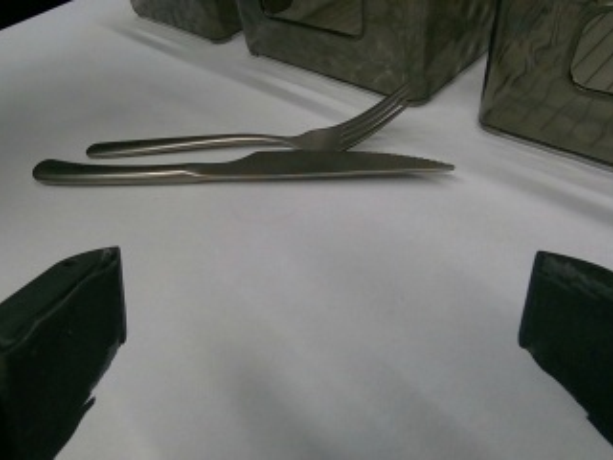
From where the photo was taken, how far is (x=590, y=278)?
0.231 feet

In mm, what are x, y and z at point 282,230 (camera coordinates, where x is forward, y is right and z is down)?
(180, -11, 0)

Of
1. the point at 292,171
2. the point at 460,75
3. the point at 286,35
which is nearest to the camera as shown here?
the point at 292,171

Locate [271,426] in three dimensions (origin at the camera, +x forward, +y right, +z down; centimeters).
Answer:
(12.7, -1.1, 6.0)

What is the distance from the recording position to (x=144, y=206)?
8.13 inches

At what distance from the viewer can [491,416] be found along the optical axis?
0.394 ft

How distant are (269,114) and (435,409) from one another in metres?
0.180

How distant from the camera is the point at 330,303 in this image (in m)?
0.153

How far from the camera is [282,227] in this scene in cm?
18.2

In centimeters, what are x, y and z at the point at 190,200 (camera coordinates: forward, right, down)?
(20.4, -5.8, -1.5)

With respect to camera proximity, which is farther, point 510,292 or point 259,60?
point 259,60

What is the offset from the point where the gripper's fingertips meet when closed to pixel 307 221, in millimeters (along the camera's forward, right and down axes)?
(69, -1, -10)

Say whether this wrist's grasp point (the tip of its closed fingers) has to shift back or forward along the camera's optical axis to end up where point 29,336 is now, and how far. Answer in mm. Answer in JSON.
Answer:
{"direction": "back", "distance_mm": 60}

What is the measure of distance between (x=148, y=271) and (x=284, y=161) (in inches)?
3.23

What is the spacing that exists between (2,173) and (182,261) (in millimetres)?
165

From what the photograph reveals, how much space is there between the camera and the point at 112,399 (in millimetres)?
140

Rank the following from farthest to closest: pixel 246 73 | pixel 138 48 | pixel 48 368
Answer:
pixel 138 48
pixel 246 73
pixel 48 368

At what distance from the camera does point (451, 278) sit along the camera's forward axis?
152mm

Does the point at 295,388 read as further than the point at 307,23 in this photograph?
No

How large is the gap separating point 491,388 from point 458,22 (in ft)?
0.581

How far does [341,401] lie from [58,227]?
0.549ft

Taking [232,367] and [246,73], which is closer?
[232,367]

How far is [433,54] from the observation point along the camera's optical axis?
212mm

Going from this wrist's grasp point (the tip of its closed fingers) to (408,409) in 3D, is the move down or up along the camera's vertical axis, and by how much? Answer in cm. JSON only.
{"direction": "down", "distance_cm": 4.6}

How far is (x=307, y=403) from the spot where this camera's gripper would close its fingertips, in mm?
51

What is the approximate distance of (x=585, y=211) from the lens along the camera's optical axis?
0.163 m

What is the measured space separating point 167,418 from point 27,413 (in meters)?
0.087
